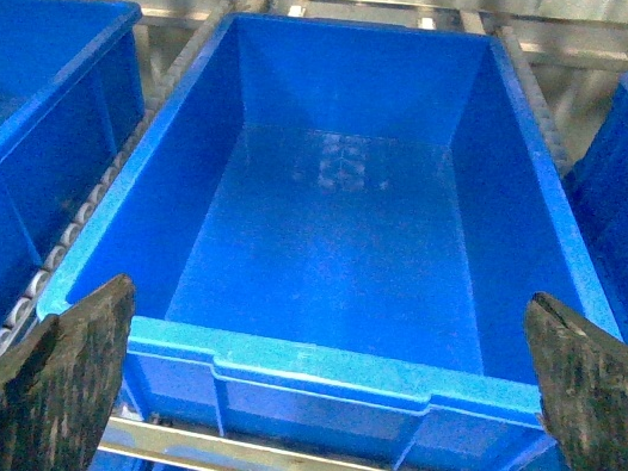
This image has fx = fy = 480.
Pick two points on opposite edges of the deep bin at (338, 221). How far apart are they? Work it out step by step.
True size ≈ 34.9 cm
Opposite edges: (111, 189), (599, 281)
Size in the image = √((599 - 111)² + (281 - 189)²) = 497 px
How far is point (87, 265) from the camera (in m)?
0.320
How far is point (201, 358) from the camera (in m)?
0.273
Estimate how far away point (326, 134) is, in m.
0.737
